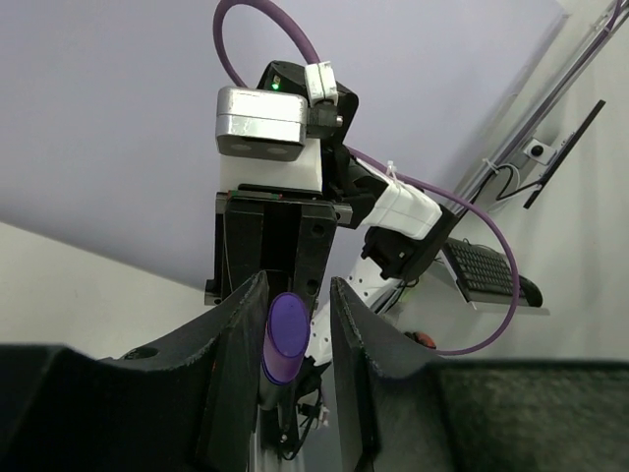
1. Depth estimate for the surface at column 163, row 383, please.
0.044 m
2. Is the surface at column 593, row 388 nearer than 0.02 m to the camera or not? Return a boolean.
false
3. Tell me the distance from the viewpoint to the surface at column 530, row 162.
0.813 m
4. Tell me the distance between the surface at column 530, row 162 and the surface at column 30, row 100.
0.976 m
5. Depth check: which is nearer the camera, the surface at column 523, row 27 or the surface at column 269, row 147?
the surface at column 269, row 147
6. Find the depth of the surface at column 30, row 100.
0.673 m
7. what is distance of the surface at column 483, row 200 to the camera
0.888 m
